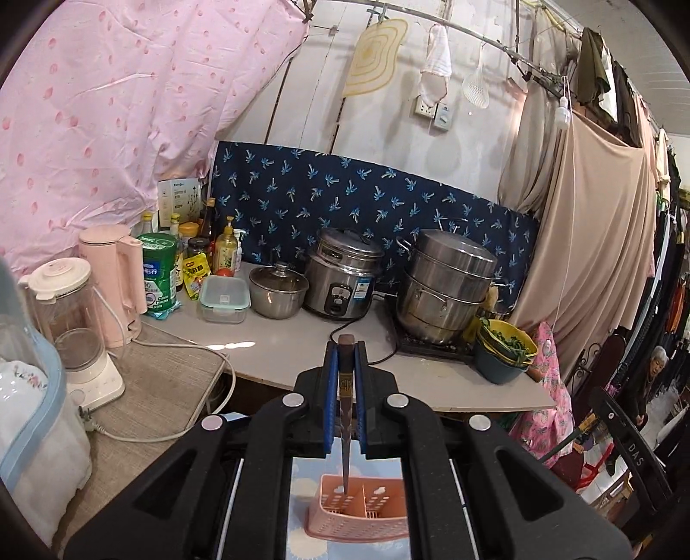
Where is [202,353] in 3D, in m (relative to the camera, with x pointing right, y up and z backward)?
(-0.319, -0.164, -0.513)

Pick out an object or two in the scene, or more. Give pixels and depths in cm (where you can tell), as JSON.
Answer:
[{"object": "dotted tablecloth", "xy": [302, 534]}, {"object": "rice cooker", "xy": [345, 276], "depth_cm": 79.3}, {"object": "small pot", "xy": [278, 291], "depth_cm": 74.2}, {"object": "lidded container", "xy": [224, 300], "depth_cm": 67.2}, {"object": "stacked steamer", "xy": [444, 284], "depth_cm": 71.9}, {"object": "pink perforated utensil basket", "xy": [358, 517]}]

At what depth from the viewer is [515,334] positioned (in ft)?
2.62

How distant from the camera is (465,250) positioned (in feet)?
2.24

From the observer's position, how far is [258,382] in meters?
0.55

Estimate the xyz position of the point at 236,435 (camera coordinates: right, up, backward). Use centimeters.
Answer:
(-3.1, -4.5, -6.1)

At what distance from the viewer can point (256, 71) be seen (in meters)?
0.75

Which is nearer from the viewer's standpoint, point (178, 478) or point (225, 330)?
point (178, 478)

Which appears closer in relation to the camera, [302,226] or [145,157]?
[145,157]

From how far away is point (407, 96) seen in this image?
0.93 m

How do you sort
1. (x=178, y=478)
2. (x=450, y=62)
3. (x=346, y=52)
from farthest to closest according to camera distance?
(x=346, y=52)
(x=450, y=62)
(x=178, y=478)

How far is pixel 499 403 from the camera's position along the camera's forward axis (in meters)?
0.63

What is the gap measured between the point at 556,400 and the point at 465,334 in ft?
1.76

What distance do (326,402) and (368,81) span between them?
0.95 meters

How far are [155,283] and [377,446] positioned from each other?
695mm

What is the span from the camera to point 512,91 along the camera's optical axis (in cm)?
88.4

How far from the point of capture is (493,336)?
71.4 centimetres

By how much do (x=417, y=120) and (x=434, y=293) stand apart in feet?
2.51
